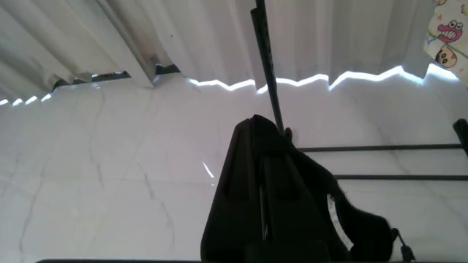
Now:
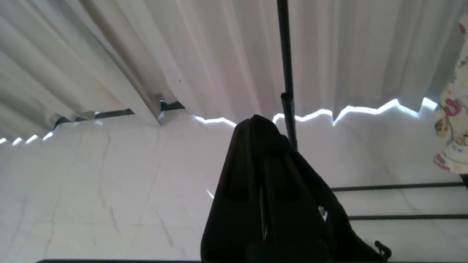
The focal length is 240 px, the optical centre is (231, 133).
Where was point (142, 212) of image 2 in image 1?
[127, 168]
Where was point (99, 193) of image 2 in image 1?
[89, 150]
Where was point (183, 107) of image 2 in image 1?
[178, 71]
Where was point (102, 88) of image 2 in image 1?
[97, 48]
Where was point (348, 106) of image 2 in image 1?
[347, 71]
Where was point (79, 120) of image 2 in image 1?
[77, 83]
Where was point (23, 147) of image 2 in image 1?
[22, 108]
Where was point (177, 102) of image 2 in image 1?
[173, 65]
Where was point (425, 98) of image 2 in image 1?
[430, 65]
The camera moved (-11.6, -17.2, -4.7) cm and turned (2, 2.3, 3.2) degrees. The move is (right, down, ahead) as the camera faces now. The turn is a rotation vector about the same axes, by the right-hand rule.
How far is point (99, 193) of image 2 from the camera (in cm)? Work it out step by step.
Same point in image 1: (89, 150)
Lens distortion: small
With the camera's turn undone = (89, 150) rotated by (-2, -2.3, -3.2) degrees = (77, 167)
Shift in y = 167 − 193 = -26 px
Pixels from centre = 167 − 133 = 34 px
Depth = (focal length × move down − pixels from centre × move ahead) ÷ shift = (240 × (-17.2) − 34 × (-4.7)) ÷ (-26) = (-4128 − (-159.8)) ÷ (-26) = -3968.2 ÷ (-26) = 152.6 cm
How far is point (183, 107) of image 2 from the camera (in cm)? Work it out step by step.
Same point in image 1: (178, 71)
Lens distortion: small
With the camera's turn undone = (178, 71) rotated by (-2, -2.3, -3.2) degrees = (165, 83)
Shift in y = 83 − 107 = -24 px
Pixels from centre = 83 − 133 = -50 px
Depth = (focal length × move down − pixels from centre × move ahead) ÷ shift = (240 × (-17.2) − (-50) × (-4.7)) ÷ (-24) = (-4128 − 235) ÷ (-24) = -4363 ÷ (-24) = 181.8 cm
